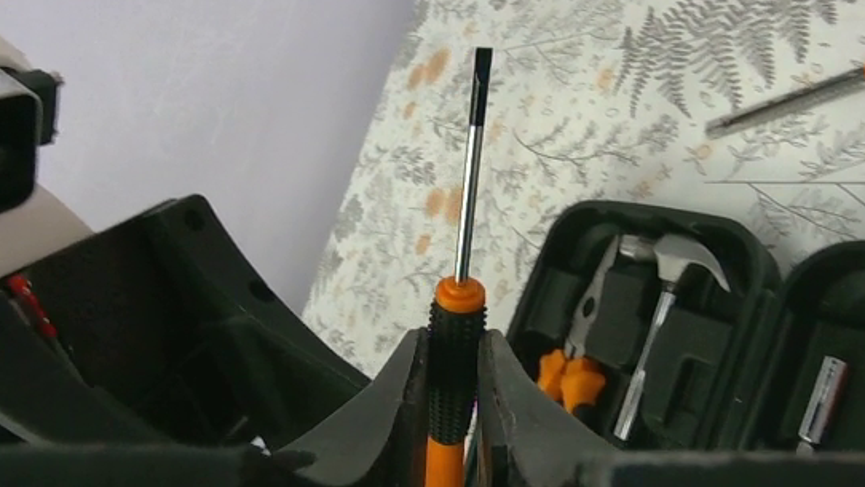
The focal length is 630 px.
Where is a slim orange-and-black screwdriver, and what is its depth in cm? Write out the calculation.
Location: (457, 308)
Edges: (433, 303), (484, 308)
Span in pixels = √((484 - 433)² + (308 - 303)²) = 51 px
Actual span ≈ 1.1 cm
Depth = focal length · actual span / span in pixels = 630 · 1.1 / 51 = 13.6 cm
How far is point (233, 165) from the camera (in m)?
0.719
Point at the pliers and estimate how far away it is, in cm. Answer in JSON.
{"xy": [570, 379], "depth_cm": 33.6}
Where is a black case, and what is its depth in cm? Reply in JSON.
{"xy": [736, 355], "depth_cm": 26.1}
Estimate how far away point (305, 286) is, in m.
0.796
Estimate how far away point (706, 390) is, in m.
0.274
